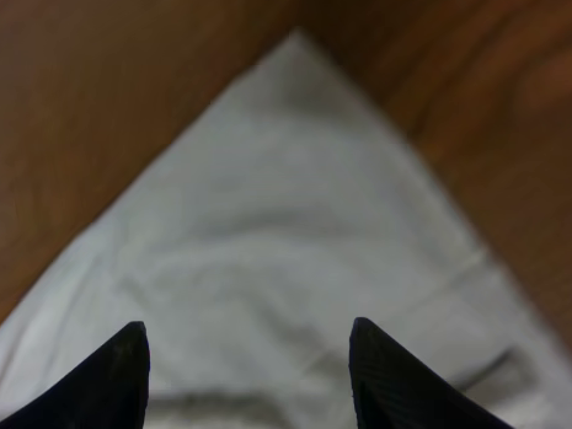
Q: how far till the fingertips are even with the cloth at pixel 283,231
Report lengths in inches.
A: 4.5 inches
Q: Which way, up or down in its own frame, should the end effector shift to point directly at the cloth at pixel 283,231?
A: down
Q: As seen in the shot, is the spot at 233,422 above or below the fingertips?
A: below
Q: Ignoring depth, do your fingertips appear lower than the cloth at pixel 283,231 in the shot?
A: yes
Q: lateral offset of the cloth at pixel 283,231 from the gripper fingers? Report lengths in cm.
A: right 1.9 centimeters
